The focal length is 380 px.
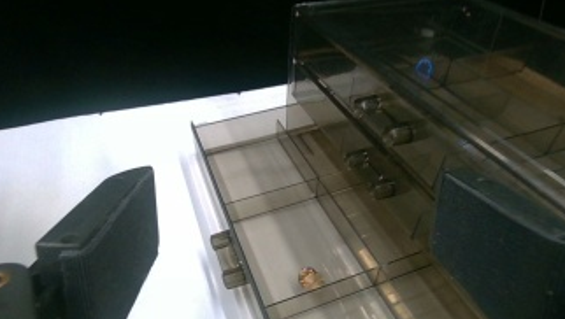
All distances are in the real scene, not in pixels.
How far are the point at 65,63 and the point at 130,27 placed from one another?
0.552 feet

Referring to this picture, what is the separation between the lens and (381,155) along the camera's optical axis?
201 mm

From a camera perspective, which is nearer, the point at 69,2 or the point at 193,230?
the point at 193,230

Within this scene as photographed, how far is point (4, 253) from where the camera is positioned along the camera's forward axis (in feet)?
0.706

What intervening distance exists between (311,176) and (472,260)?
19.2 cm

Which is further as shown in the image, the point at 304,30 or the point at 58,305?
the point at 304,30

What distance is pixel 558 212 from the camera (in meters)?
0.119

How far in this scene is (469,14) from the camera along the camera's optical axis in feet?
0.915

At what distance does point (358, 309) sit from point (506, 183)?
104 millimetres

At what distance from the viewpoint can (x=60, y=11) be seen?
757mm

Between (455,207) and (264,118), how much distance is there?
0.742 ft

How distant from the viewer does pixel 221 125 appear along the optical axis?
28.9 centimetres

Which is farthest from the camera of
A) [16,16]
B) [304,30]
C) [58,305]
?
[16,16]

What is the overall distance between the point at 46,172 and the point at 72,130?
0.055 meters

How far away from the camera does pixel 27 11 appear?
0.734 m

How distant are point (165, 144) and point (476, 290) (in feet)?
0.873

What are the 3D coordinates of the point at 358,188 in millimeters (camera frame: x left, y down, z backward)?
(-46, 18, -238)

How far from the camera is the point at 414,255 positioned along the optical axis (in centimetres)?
19.7

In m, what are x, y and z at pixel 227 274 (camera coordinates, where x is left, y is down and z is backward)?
(0.029, 0.059, -0.194)

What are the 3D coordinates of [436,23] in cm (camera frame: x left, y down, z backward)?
(-11.0, -9.8, -28.5)

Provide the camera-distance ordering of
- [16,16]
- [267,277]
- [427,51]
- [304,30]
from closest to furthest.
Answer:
[267,277] < [304,30] < [427,51] < [16,16]

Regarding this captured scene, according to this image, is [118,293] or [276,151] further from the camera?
[276,151]

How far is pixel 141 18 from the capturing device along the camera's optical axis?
0.831m
